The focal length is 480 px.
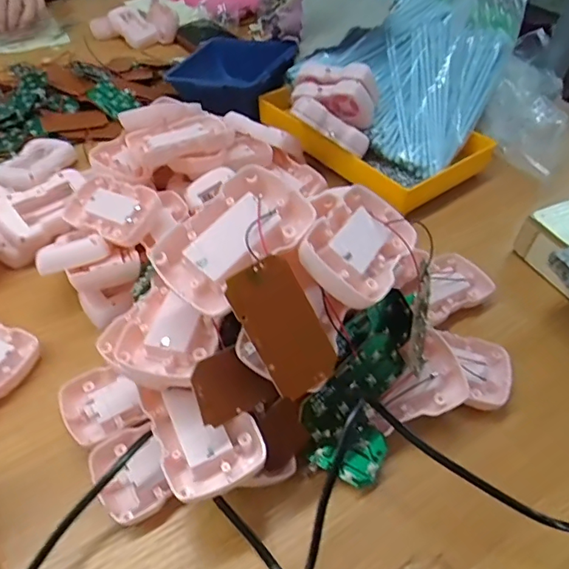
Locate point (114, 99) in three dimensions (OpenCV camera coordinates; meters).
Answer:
(-0.214, -0.233, 0.602)

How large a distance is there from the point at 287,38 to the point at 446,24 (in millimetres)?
192

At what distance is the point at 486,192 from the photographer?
46.2cm

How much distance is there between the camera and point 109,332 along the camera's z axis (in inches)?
11.43

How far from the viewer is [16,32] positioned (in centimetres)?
74.6

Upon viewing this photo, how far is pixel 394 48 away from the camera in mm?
540

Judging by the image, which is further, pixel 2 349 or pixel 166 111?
pixel 166 111

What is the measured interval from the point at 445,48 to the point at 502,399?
0.39m

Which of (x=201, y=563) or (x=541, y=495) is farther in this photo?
(x=541, y=495)

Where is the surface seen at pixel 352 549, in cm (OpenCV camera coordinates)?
(4.1, 15.8, 28.6)

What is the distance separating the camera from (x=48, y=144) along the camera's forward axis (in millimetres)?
524

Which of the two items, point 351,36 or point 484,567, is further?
point 351,36

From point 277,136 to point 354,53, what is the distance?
0.506ft

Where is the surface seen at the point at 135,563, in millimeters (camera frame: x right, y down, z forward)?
(-85, 158, 272)

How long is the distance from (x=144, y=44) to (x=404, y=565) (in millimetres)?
792

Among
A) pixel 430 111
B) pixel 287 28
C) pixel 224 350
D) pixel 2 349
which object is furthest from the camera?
pixel 287 28

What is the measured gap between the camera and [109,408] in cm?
32.2

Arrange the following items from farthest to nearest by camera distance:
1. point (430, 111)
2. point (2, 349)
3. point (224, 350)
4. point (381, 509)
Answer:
point (430, 111) → point (2, 349) → point (381, 509) → point (224, 350)

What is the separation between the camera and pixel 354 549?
0.29m

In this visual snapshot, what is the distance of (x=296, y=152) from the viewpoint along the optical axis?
0.51 metres

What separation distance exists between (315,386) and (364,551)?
0.361 ft

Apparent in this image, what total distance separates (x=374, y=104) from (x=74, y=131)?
0.36m

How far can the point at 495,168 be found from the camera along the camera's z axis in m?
0.47
